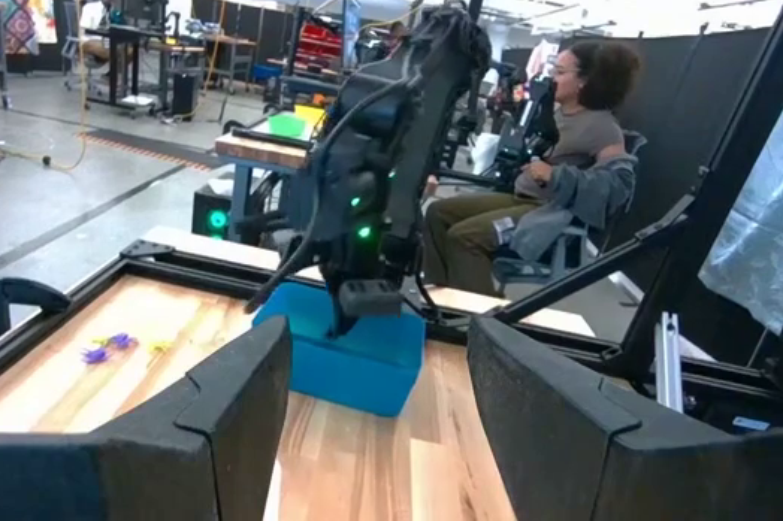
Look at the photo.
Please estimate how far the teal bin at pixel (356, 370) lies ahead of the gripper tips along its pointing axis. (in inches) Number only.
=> 12.9
